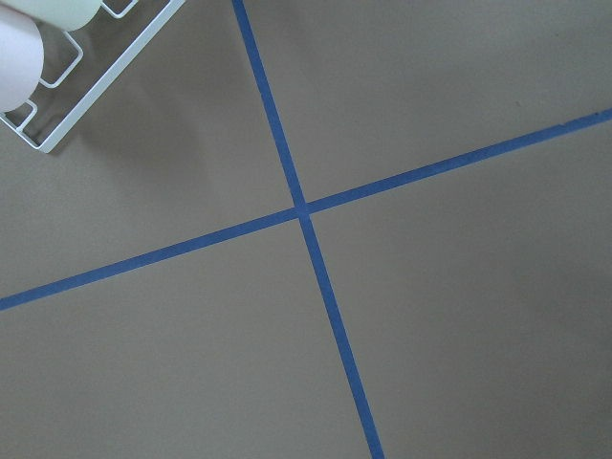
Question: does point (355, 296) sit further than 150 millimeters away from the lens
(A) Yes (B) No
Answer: A

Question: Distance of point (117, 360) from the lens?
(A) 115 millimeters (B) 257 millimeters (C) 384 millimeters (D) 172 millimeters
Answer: C

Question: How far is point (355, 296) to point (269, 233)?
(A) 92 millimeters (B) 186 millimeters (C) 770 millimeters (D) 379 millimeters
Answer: A

